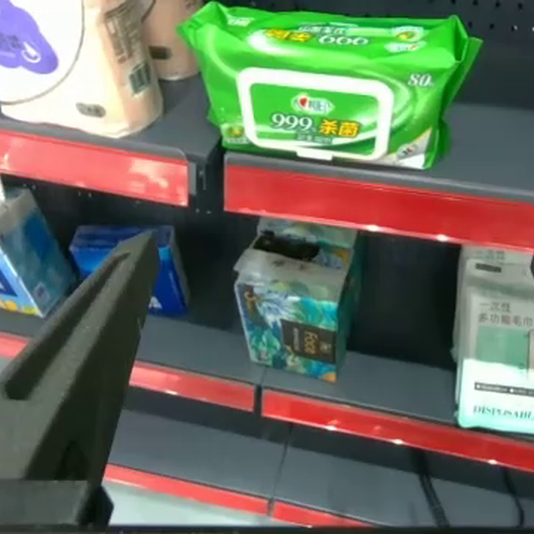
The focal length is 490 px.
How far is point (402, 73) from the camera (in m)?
0.339
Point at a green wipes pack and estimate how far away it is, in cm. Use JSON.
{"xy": [334, 86], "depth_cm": 34.7}
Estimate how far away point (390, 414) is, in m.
0.670
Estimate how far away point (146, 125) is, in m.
0.435
